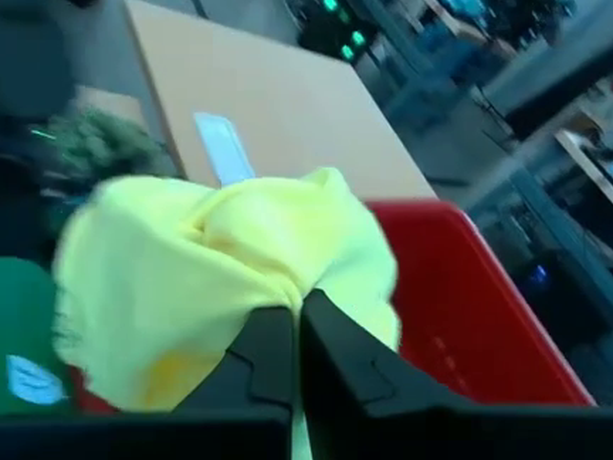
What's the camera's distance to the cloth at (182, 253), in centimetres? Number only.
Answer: 11.0
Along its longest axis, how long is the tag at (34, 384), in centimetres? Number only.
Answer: 6.8
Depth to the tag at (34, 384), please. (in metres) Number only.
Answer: 0.495
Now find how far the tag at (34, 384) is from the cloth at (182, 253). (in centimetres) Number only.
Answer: 46.4
